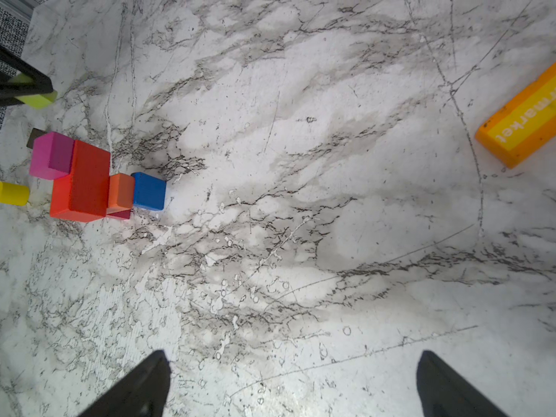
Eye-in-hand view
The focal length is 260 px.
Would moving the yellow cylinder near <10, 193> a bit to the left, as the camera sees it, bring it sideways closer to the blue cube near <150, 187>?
No.
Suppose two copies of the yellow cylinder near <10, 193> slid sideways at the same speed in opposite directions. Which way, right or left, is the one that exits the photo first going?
Left.
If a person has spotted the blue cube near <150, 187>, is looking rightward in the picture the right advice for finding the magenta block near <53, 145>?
No.
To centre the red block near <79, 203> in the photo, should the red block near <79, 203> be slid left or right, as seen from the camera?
Right.
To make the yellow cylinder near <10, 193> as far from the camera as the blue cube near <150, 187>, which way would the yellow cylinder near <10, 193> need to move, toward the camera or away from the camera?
Toward the camera.
